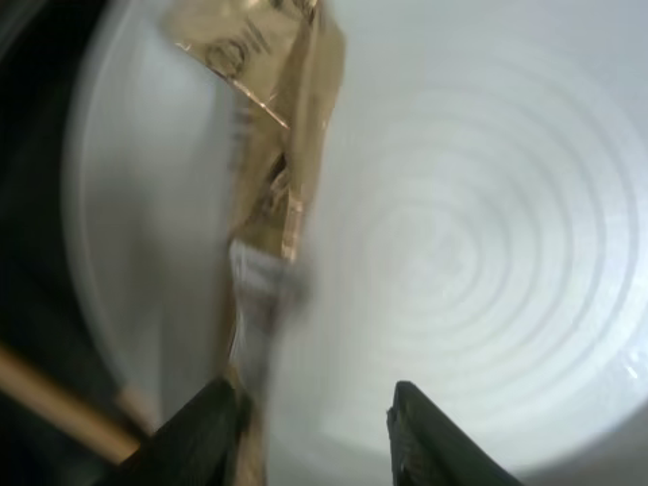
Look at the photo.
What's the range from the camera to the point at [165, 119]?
Around 12.2 centimetres.
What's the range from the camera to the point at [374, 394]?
Around 13.5 centimetres.
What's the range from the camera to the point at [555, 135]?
Around 10.4 centimetres.
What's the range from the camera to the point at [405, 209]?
Around 11.7 centimetres.
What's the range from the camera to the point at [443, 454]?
Around 6.3 centimetres.
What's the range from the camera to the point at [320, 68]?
Around 10.8 centimetres.
